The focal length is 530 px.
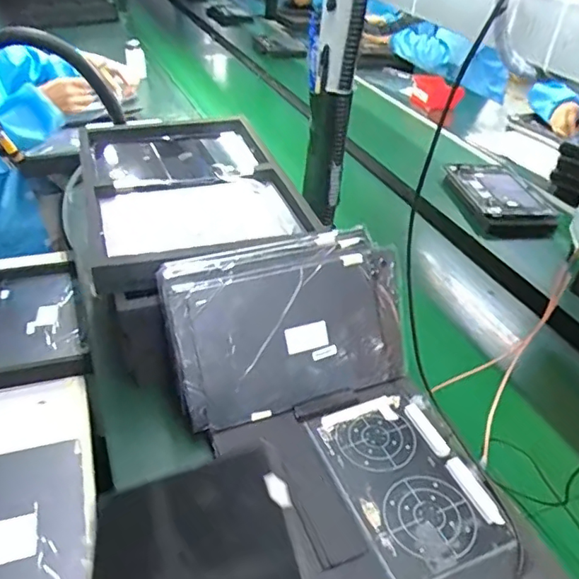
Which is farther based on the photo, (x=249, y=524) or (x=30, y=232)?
(x=30, y=232)

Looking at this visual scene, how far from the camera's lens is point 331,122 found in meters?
0.72

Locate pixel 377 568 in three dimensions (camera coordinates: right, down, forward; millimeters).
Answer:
(82, 260, 479)

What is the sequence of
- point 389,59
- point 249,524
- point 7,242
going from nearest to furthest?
point 249,524 < point 7,242 < point 389,59

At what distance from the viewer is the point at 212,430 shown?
23.33 inches

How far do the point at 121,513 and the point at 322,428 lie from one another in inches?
9.52

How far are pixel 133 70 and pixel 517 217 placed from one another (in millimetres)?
1144

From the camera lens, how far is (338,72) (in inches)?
27.11

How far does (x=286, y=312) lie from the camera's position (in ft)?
1.96

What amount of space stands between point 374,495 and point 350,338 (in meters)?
0.18

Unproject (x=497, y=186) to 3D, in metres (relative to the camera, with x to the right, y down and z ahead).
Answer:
(0.453, -0.222, 1.168)

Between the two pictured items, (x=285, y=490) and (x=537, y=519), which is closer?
(x=285, y=490)

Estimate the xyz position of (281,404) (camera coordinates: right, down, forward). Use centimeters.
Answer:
(-1.0, 13.5, 61.4)

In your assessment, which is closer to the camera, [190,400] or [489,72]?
[190,400]

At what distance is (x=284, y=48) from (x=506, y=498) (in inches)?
74.80

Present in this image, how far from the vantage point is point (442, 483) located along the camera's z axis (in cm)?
54.9

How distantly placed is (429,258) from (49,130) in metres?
0.81

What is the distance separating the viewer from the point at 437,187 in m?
1.22

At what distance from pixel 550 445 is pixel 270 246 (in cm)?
43.4

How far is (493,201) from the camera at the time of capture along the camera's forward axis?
1.11 meters

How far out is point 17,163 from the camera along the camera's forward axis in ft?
3.14

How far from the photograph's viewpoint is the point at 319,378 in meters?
0.63

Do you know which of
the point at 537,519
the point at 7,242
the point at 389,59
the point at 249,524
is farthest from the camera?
the point at 389,59
